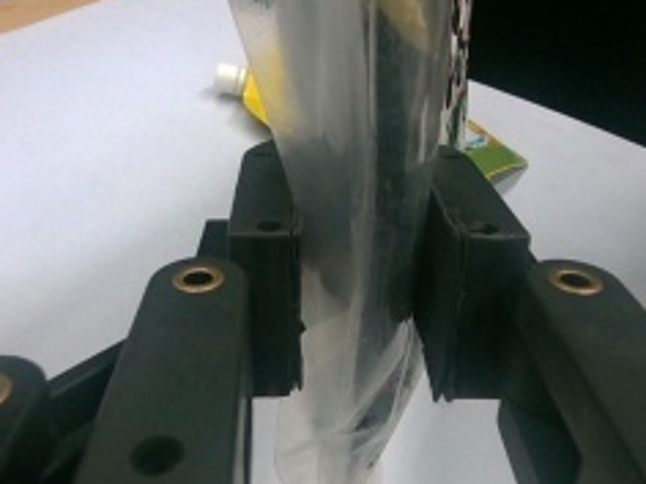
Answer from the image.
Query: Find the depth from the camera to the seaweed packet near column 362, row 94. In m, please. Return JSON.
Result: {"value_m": 0.073}
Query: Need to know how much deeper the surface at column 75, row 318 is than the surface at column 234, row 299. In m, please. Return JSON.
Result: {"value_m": 0.197}
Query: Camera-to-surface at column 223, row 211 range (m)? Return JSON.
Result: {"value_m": 0.342}
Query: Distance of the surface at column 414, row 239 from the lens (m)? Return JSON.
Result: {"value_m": 0.092}
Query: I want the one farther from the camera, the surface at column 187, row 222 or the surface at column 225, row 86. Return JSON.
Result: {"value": "surface at column 225, row 86"}
